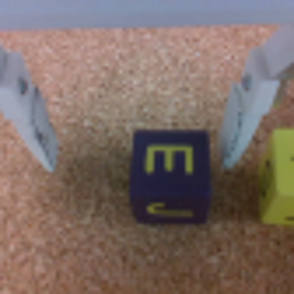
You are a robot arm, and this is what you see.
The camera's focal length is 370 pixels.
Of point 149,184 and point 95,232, point 95,232 is lower.
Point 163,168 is 3.5cm above the table.
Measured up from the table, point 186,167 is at 3.5cm.
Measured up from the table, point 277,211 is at 1.6cm.
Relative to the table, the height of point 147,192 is 3.4cm.
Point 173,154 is 3.5cm above the table.
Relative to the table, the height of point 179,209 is 1.9cm.
